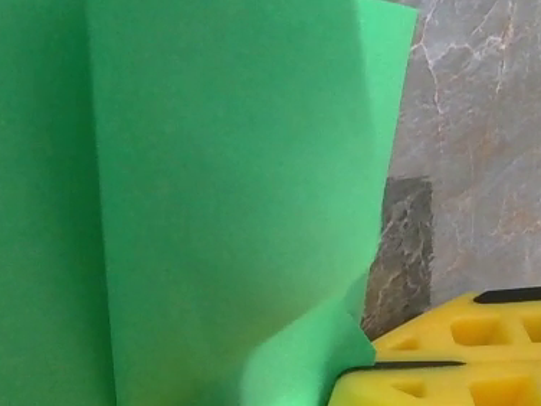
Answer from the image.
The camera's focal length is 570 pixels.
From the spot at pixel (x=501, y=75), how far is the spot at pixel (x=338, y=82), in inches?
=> About 2.8 inches.
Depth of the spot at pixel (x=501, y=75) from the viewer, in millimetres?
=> About 131 millimetres.
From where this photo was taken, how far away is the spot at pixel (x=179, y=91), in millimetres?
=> About 65 millimetres.
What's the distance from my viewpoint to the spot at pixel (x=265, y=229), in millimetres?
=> About 75 millimetres.
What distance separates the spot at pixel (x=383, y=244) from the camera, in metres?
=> About 0.113 metres.
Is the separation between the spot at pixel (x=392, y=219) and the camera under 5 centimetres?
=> No.
